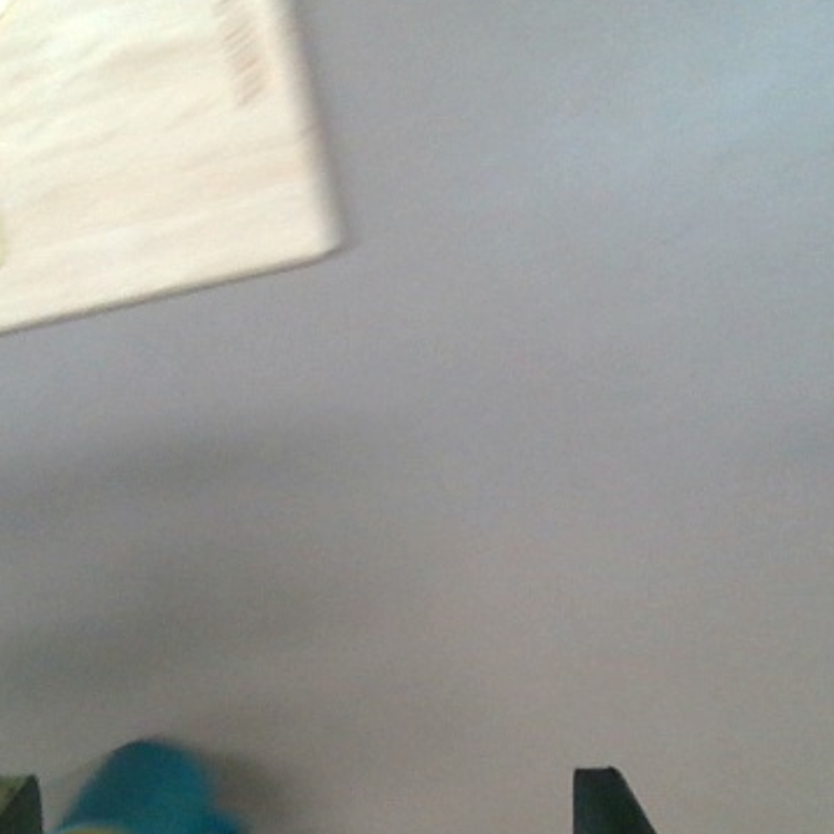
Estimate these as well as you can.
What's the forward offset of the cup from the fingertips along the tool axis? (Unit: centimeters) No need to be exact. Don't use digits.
Thirty-three centimetres

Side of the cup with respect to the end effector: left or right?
Left

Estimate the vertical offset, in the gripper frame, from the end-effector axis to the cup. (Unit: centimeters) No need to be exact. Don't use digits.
Eighteen centimetres down

